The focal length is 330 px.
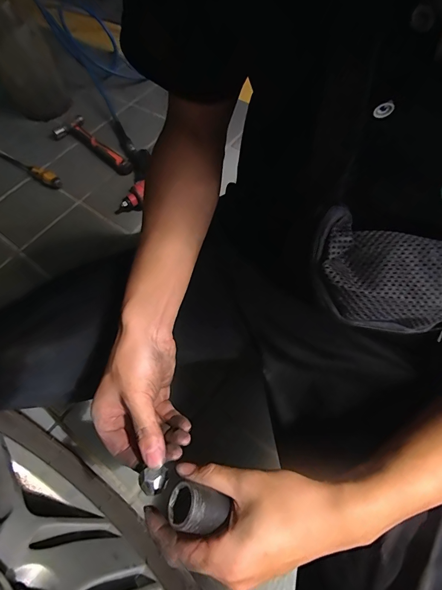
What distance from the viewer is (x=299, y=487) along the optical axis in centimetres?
23.6

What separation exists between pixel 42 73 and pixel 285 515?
54.40 inches

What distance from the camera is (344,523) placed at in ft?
0.73

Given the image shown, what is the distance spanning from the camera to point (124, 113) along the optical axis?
1081 millimetres

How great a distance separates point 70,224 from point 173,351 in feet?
2.38

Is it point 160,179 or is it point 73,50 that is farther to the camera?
point 73,50

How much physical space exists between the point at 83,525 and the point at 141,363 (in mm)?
229

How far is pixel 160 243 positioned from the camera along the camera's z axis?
0.32 meters

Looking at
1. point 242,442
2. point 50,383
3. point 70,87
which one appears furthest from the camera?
point 70,87

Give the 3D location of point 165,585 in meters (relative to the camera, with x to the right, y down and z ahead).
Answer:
(-0.063, 0.330, 0.374)

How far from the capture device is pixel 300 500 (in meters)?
0.23

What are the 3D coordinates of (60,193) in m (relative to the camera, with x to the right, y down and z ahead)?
(-0.455, -0.287, 0.932)

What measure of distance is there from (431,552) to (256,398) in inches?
15.18

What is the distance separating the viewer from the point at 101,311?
381 millimetres

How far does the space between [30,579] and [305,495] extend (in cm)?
23.9

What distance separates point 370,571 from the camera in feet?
0.85

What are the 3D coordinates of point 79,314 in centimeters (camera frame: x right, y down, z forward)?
(-16.4, 2.2, 38.0)

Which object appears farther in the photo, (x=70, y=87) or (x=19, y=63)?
(x=70, y=87)

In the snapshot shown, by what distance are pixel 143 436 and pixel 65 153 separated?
3.378 ft

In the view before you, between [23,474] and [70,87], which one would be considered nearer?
[23,474]

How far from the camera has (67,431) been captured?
2.044 feet

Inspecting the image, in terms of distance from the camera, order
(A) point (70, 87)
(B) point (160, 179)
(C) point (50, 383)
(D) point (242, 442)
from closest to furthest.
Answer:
(B) point (160, 179) → (C) point (50, 383) → (D) point (242, 442) → (A) point (70, 87)

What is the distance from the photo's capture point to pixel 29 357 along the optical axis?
0.37 metres
